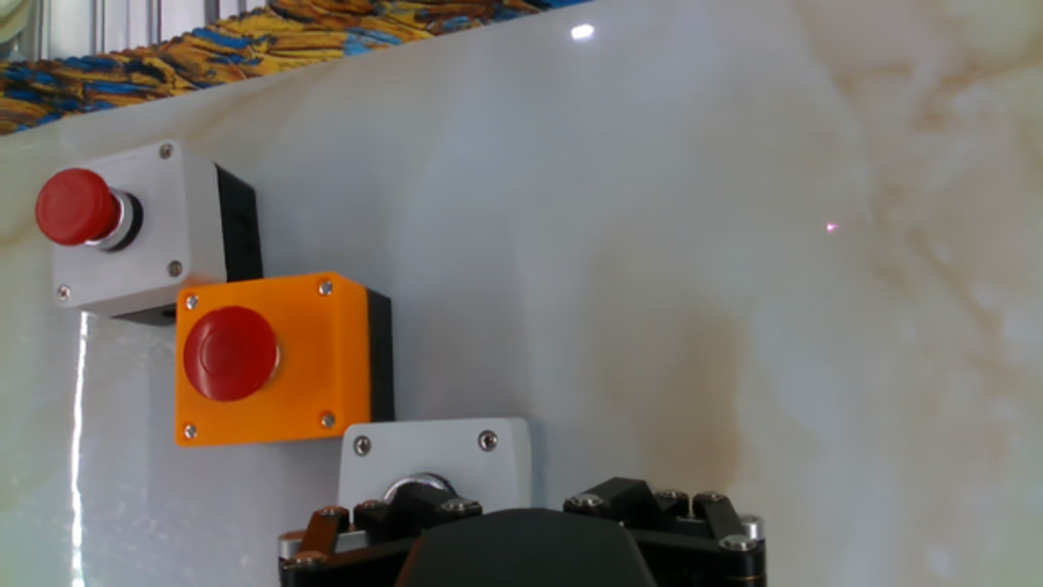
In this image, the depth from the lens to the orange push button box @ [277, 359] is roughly 310 millimetres.
